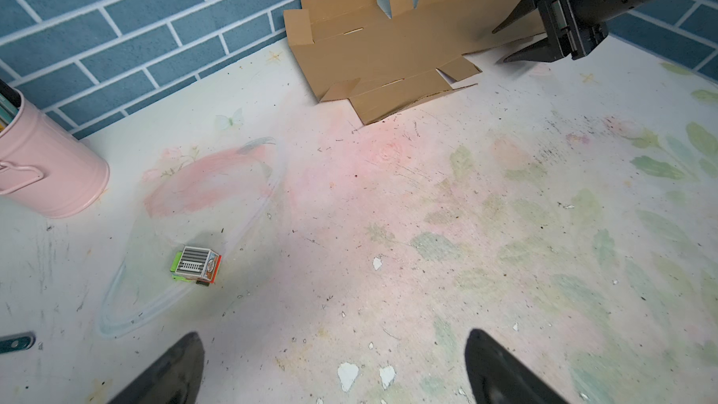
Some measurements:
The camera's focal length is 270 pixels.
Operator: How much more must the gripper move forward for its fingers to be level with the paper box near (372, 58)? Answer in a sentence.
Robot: The forward distance from the fingertips along the gripper's pointing direction to the paper box near (372, 58) is 437 millimeters.
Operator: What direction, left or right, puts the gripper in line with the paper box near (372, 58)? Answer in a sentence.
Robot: Aligning the TCP with the paper box near (372, 58) requires a shift to the right.
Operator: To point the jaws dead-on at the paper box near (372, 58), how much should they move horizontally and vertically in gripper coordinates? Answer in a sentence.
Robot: Move the gripper 75 millimeters to the right and 66 millimeters up.
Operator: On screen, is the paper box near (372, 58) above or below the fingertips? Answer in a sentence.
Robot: The paper box near (372, 58) appears above the fingertips in the picture.
